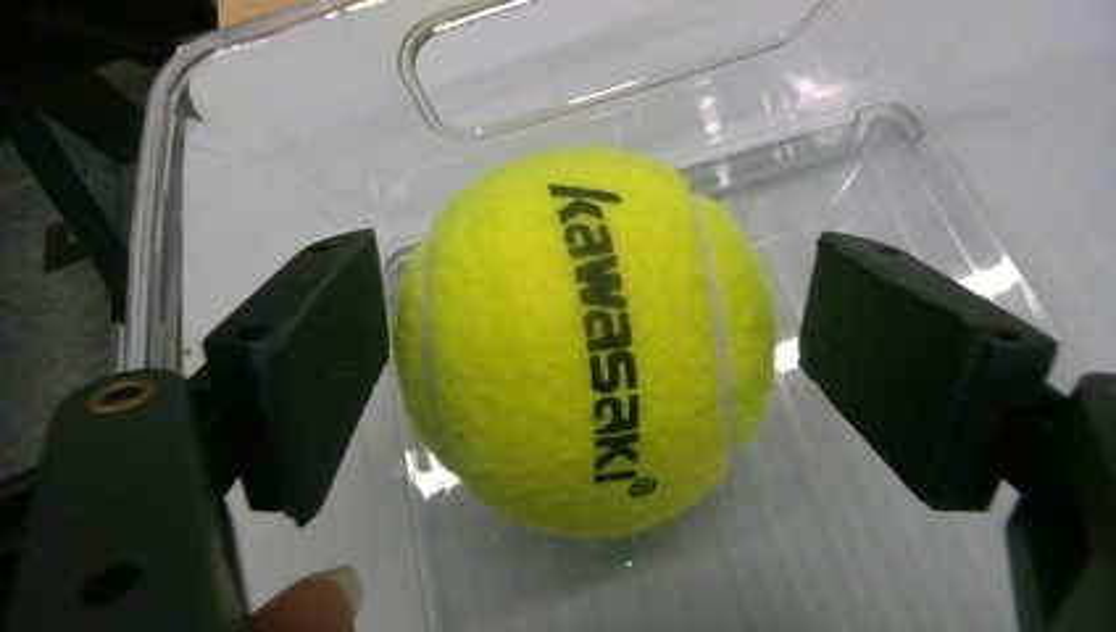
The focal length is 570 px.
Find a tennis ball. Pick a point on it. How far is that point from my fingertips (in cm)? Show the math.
Where the fingertips would meet: at (583, 291), depth ~ 10.8 cm
Tennis ball: at (588, 322), depth ~ 6.4 cm
Ahead = object depth - fingertip depth = 6.4 - 10.8 = -4.4 cm
Right of the fingertips ~ -0.1 cm
Down from the fingertips ~ 0.5 cm
Distance = sqrt(ahead**2 + right**2 + down**2) = sqrt((-4.4)**2 + (-0.1)**2 + 0.5**2) = 4.4 cm
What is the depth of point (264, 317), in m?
0.07
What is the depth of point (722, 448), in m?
0.07
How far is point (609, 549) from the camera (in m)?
0.12
